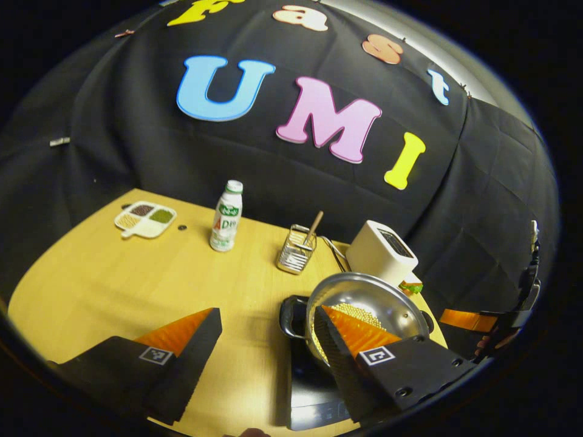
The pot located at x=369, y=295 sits 37.3 cm from the camera.
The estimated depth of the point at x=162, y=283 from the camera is 31.1 cm.
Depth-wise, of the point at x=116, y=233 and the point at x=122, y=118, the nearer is the point at x=116, y=233.
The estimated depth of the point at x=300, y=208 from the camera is 78.7 cm.
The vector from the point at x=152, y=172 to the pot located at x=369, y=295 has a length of 82.1 cm.
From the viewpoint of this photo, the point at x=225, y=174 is 66.6 cm away.
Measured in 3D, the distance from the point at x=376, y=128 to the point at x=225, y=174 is 62.1 cm.
